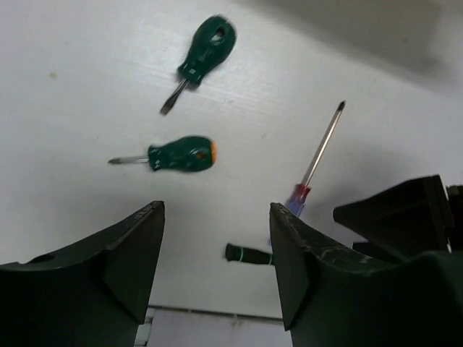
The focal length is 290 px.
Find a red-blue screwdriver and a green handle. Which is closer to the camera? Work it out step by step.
Red-blue screwdriver: pixel (294, 204), depth ≈ 30.6 cm
Green handle: pixel (214, 39), depth ≈ 23.7 cm
Depths: 23.7 < 30.6
Answer: green handle
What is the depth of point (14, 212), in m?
0.259
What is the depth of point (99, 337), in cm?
8.0
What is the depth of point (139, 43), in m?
0.253
